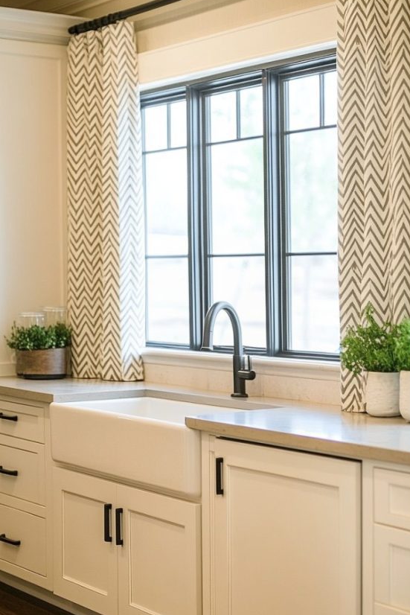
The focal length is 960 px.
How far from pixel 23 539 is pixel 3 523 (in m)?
0.17

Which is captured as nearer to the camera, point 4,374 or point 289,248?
point 289,248

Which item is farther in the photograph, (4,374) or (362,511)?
(4,374)

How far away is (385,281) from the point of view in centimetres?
316

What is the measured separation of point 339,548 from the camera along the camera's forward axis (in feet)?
8.41

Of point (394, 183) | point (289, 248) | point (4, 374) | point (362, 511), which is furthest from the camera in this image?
point (4, 374)

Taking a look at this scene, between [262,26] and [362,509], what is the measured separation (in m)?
1.97

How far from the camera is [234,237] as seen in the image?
13.2ft

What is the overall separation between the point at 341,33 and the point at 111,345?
1.76 metres

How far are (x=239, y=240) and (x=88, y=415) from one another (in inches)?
39.6

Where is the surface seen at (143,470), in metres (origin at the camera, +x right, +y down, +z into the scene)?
(-0.20, 0.55, 3.21)

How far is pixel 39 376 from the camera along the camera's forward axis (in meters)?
4.32

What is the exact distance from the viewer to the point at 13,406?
402 cm

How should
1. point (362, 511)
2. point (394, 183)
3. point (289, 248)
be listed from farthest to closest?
point (289, 248) → point (394, 183) → point (362, 511)

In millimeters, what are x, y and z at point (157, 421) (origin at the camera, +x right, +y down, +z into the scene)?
(-157, 377, 3158)

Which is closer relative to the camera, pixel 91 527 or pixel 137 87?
pixel 91 527

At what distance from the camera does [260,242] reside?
389cm

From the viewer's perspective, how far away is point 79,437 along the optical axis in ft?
11.6

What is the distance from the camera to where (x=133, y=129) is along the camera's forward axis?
168 inches

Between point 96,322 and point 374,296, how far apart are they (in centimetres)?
163

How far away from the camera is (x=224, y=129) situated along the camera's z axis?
4.04 m

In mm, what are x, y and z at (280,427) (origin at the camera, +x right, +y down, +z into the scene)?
(221, 352, 2812)

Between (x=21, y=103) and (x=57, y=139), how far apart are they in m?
0.24
